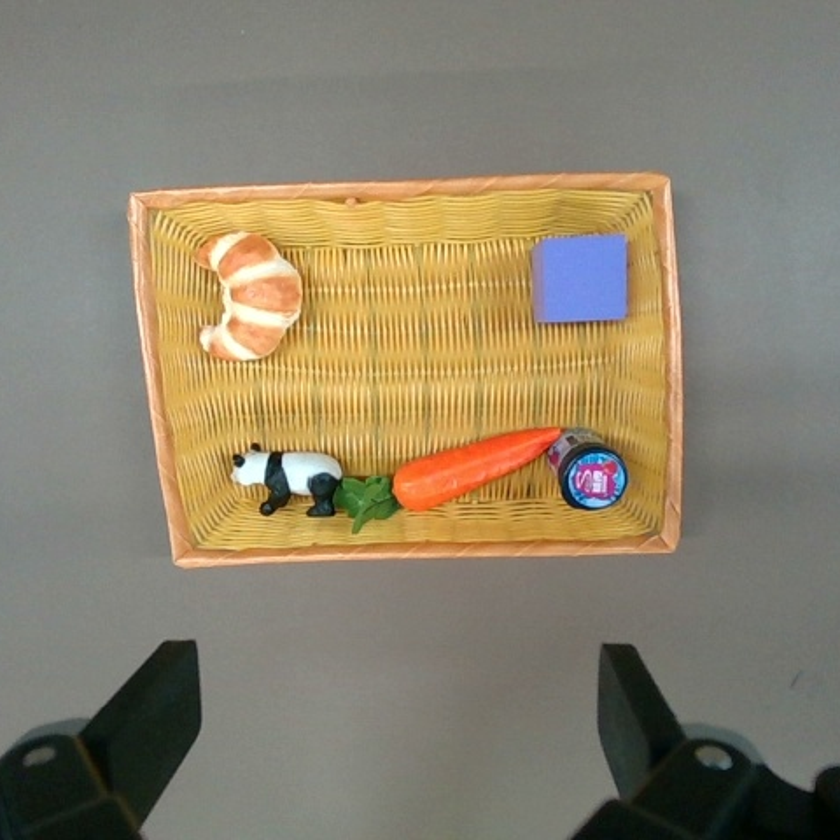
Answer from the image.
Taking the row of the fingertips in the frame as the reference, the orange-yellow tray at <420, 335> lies above it.
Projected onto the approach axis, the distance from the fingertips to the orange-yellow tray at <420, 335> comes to 16.2 in.
